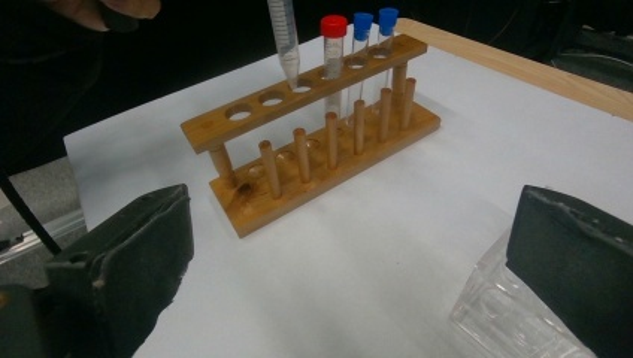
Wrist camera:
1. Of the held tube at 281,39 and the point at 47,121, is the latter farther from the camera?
Yes.
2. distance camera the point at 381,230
27.1 centimeters.
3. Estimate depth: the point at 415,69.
44.8 centimeters.
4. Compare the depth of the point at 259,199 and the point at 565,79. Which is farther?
The point at 565,79.
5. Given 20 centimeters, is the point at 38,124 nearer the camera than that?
No.
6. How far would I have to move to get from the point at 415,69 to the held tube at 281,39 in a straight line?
27.6 centimeters.
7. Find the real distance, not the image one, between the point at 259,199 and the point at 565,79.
44.0 centimeters.
